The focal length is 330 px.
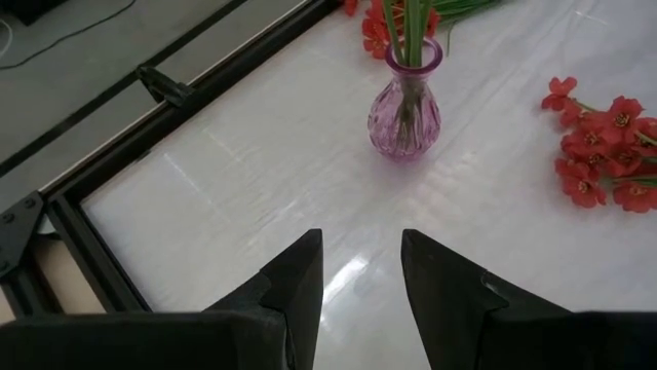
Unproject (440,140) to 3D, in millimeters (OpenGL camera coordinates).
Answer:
(103, 45, -312)

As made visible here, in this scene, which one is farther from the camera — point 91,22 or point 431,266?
point 91,22

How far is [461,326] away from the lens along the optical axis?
6.7cm

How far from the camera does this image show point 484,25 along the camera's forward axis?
14.67 inches

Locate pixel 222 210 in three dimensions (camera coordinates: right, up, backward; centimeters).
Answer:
(-9.9, -2.0, -30.1)

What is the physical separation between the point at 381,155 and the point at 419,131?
5.3 cm

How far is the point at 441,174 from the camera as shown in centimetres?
29.6

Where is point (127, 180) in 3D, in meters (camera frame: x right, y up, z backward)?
(-0.201, 0.008, -0.326)

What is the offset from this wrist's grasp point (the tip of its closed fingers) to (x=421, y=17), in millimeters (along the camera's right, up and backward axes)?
(44, 122, -90)

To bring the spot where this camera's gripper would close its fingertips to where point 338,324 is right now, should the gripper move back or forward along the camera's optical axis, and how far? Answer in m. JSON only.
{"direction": "forward", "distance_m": 0.139}

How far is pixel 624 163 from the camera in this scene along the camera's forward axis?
0.847 feet

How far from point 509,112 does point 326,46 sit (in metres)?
0.208

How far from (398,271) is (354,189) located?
81 millimetres

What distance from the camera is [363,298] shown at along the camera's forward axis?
25.6cm

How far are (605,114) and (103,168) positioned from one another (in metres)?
0.441

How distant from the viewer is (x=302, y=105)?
0.346 m

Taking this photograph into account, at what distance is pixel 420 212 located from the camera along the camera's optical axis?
28.3 cm

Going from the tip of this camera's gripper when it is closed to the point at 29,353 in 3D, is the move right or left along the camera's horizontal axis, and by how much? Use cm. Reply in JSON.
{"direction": "left", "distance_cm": 4.3}

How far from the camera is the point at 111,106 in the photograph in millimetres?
1450

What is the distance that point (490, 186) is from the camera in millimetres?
287

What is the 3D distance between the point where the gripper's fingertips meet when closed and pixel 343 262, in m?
0.165

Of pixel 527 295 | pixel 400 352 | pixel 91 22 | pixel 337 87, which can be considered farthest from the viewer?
pixel 91 22

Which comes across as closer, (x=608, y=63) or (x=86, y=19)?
(x=608, y=63)

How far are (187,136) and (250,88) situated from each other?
8.4 centimetres

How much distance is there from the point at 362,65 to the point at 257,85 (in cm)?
11.8

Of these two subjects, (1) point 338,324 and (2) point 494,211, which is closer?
(1) point 338,324

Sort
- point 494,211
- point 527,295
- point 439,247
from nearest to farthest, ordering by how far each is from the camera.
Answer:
1. point 527,295
2. point 439,247
3. point 494,211
